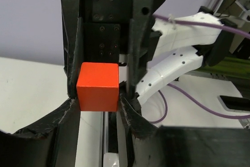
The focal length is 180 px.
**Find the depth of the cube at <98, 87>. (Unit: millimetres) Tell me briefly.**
The estimated depth of the cube at <98, 87> from the camera is 127mm.

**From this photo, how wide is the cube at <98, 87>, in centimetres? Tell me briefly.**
The physical width of the cube at <98, 87> comes out to 3.0cm.

